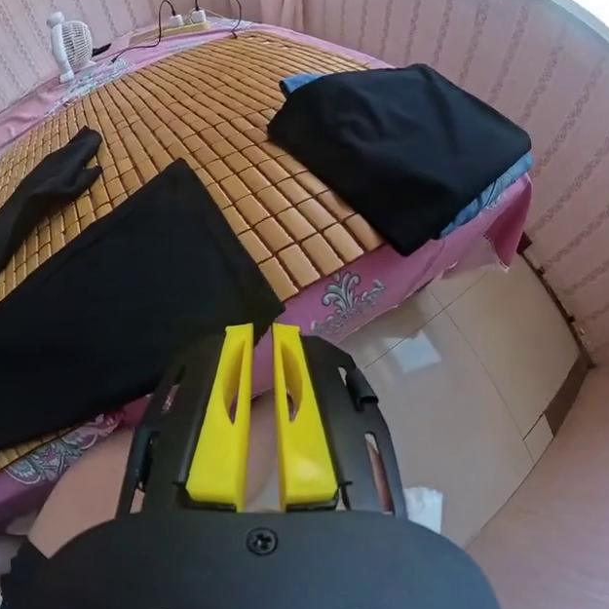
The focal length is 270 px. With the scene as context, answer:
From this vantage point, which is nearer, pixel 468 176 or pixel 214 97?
pixel 468 176

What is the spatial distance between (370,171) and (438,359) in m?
0.665

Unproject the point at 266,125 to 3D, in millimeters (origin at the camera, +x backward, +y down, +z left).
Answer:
(-306, -228, 41)

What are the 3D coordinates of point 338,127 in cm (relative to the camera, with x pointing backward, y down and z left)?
(-25.8, -18.7, -4.1)

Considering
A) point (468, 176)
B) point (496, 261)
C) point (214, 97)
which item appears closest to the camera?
point (468, 176)

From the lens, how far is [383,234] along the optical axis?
23.7 centimetres

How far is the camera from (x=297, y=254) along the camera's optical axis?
0.230m

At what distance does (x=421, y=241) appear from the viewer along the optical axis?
22.5 centimetres

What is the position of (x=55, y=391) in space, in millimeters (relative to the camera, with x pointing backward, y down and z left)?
(-167, 73, 218)

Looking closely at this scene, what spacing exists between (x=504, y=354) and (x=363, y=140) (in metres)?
0.852

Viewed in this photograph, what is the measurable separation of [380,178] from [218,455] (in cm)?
25.2

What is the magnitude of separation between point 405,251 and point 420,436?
622 mm

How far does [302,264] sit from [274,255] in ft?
0.083

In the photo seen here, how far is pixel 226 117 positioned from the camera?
32.5 cm

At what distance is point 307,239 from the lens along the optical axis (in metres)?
0.238

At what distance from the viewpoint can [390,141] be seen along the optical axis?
0.817ft

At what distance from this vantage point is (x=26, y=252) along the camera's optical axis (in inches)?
9.05

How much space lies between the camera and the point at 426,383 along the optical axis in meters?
0.714

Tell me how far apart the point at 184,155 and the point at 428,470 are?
0.852 m

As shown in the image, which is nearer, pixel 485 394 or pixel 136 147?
pixel 136 147

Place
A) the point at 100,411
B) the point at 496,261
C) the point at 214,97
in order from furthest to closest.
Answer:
the point at 496,261 → the point at 214,97 → the point at 100,411

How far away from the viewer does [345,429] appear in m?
0.072
